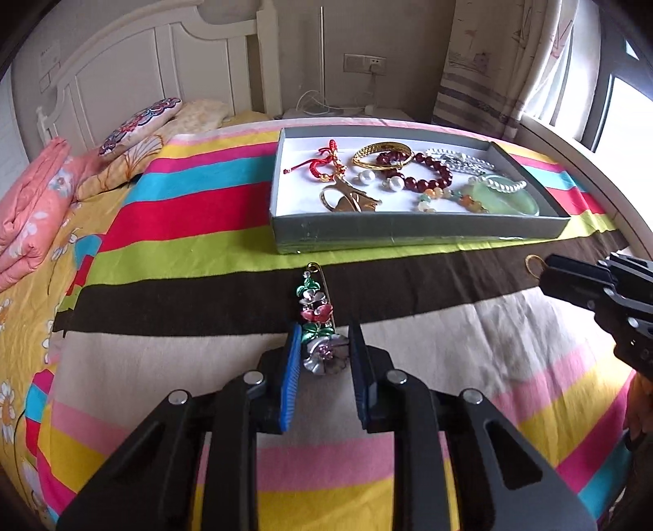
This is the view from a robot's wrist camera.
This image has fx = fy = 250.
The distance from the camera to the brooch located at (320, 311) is 13.2 cm.
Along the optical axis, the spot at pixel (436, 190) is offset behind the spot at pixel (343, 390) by 9.0 cm.
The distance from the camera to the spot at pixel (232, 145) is 29.1 cm.
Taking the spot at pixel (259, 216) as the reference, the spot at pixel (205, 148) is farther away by 10.6 cm.
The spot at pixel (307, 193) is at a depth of 20.5 cm.
